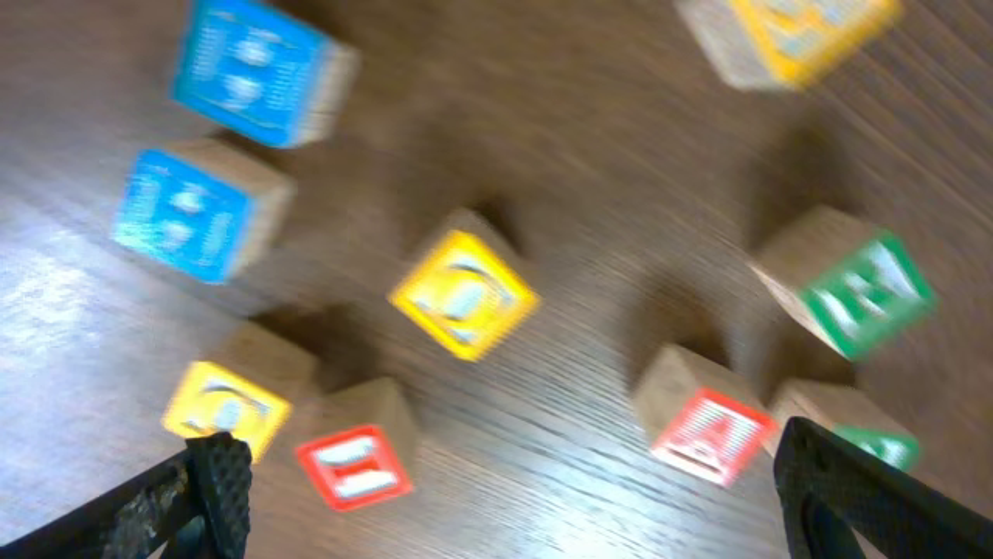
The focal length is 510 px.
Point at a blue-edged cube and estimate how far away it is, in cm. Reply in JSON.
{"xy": [208, 199], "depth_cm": 13.6}
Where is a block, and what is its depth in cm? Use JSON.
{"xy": [267, 72], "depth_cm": 12.5}
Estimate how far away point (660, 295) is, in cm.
18.0
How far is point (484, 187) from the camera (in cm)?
16.6
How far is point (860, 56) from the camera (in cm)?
15.3
